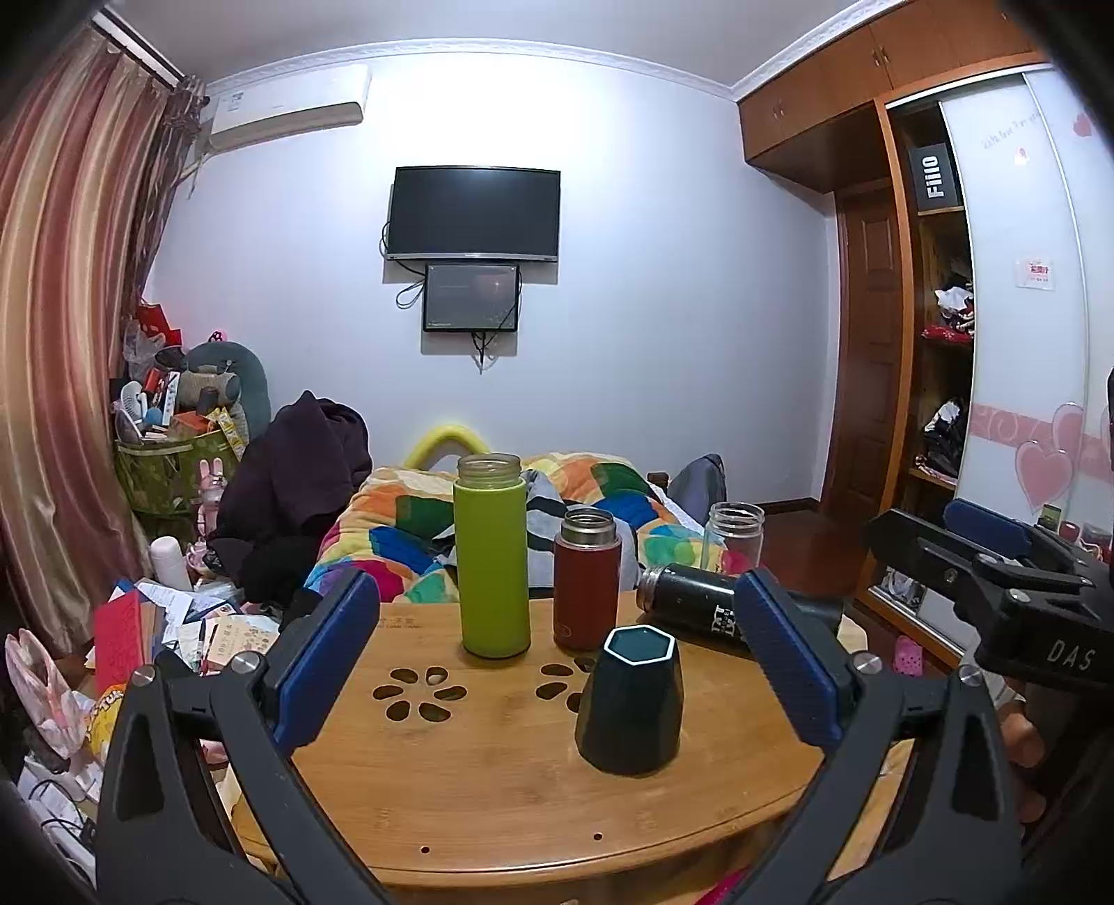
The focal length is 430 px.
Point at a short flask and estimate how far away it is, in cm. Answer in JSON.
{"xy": [587, 579], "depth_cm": 35.7}
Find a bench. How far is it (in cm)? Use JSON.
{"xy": [487, 779], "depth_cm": 21.5}
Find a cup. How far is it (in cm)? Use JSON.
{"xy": [628, 700], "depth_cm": 21.9}
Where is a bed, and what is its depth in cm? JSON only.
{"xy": [606, 491], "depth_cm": 106.0}
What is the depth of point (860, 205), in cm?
174.3
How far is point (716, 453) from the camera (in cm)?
218.4
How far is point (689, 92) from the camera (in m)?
1.672
